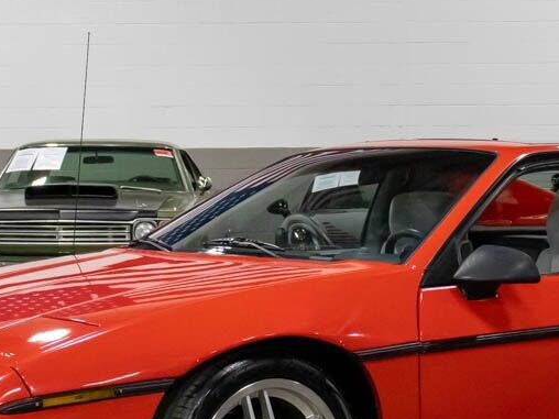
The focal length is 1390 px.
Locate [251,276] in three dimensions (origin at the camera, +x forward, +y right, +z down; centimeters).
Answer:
(371, -7, 18)

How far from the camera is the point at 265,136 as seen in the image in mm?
15049

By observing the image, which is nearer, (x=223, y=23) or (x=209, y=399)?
(x=209, y=399)

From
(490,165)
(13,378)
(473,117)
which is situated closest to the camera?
(13,378)

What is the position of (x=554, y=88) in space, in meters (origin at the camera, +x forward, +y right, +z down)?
(14.97, 2.99, -1.32)

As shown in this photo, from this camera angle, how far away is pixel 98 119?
15.1 metres

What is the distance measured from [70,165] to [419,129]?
17.5 feet

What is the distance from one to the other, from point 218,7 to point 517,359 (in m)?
11.6

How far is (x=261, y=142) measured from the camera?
15.0 metres

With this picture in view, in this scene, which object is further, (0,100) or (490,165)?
(0,100)

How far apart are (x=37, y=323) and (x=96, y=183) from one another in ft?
22.1

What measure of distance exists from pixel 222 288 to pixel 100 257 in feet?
2.86

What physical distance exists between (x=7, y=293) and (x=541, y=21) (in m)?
11.9

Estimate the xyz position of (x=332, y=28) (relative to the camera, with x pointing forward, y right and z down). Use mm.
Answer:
(15015, 581, -1974)

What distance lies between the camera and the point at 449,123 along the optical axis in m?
15.0

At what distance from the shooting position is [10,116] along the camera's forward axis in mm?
15095

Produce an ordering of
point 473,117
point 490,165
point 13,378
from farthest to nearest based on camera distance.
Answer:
point 473,117, point 490,165, point 13,378

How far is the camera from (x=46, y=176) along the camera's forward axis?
33.4ft

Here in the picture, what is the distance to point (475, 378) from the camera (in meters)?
3.75

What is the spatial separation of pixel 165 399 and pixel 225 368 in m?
0.17

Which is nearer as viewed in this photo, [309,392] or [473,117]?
[309,392]

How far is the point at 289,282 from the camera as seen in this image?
3.62m

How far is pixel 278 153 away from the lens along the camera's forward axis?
15.1 m
